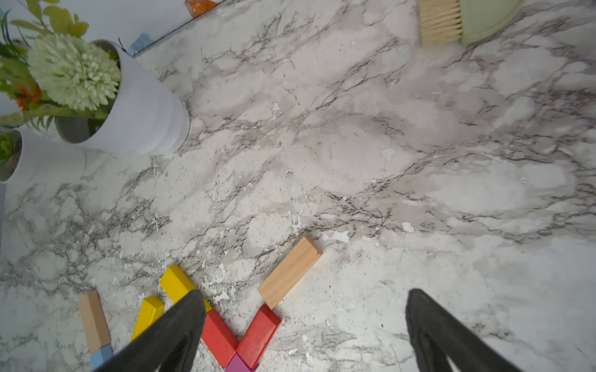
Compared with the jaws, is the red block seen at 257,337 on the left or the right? Left.
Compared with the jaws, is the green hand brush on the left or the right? Right.
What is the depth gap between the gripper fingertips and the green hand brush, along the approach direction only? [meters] 0.217m.
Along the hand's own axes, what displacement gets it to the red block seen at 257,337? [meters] 0.053m left, 0.184m down, 0.088m forward.
